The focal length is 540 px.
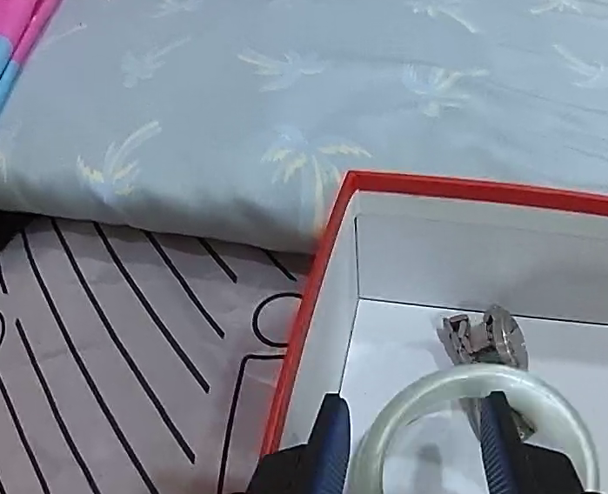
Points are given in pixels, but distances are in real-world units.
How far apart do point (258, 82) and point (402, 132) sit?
0.258ft

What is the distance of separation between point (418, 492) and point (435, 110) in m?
0.161

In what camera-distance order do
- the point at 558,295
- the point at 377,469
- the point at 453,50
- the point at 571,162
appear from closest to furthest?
the point at 377,469, the point at 558,295, the point at 571,162, the point at 453,50

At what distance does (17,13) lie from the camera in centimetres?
29.9

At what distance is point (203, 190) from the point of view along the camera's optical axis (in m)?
0.211

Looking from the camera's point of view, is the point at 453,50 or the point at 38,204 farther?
the point at 453,50

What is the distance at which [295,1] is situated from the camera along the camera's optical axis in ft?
1.039

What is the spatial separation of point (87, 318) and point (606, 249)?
8.07 inches

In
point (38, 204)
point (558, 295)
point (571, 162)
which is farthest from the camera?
point (38, 204)

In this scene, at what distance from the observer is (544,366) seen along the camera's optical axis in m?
0.180

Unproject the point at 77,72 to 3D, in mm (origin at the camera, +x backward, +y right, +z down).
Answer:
(-283, -136, -100)

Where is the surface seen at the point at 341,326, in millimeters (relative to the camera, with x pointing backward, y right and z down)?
(-178, 12, 27)

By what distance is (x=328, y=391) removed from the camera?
0.165 meters

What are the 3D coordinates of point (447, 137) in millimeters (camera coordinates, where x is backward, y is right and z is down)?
(-219, 60, -47)

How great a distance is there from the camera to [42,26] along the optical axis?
0.332 metres

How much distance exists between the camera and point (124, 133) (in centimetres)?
23.7

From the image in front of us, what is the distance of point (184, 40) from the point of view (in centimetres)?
29.3

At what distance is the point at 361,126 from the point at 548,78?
10.9 centimetres

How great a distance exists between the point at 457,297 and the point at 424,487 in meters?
0.072

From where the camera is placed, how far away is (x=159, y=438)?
176 millimetres

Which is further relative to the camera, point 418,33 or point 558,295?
point 418,33

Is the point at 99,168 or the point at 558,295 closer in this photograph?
the point at 558,295

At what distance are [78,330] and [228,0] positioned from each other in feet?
0.752
